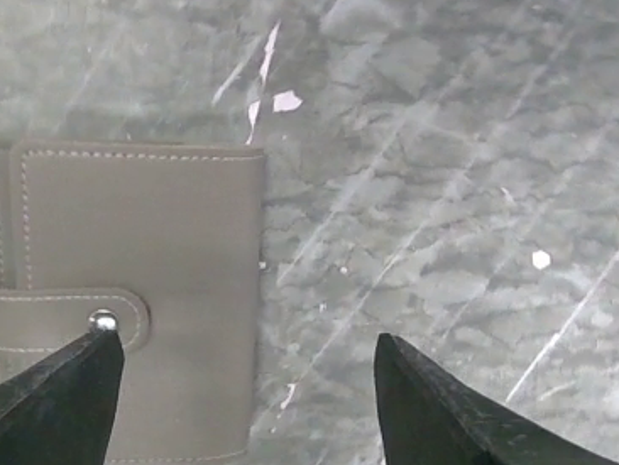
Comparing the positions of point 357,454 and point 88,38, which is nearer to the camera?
point 88,38

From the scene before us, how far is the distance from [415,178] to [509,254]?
0.048m

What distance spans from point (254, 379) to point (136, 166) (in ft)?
0.277

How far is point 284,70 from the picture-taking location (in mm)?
208

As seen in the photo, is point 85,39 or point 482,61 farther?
point 482,61

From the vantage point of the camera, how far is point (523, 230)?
0.243 m

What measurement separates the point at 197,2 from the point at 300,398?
0.450 ft

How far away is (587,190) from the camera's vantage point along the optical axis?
24.6cm

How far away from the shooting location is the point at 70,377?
0.112 m

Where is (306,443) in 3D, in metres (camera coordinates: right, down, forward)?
(-0.001, 0.079, 0.243)

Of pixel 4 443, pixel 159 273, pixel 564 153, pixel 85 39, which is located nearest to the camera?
pixel 4 443

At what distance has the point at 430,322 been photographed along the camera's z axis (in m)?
0.243

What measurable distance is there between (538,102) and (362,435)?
0.442ft

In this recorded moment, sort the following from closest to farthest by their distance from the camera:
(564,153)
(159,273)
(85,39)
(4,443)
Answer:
(4,443)
(85,39)
(159,273)
(564,153)

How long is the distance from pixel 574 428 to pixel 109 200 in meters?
0.205

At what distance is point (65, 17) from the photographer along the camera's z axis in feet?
0.618

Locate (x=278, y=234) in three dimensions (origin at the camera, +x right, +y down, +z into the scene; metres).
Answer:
(-0.011, 0.001, 0.220)

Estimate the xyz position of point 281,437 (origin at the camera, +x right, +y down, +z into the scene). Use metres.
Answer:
(-0.010, 0.075, 0.239)

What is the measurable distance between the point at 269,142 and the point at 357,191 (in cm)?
3.4

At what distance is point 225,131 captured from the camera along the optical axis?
0.208 meters

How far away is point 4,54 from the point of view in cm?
18.7

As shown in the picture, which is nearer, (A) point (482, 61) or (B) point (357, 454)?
(A) point (482, 61)

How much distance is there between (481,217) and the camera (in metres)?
0.238
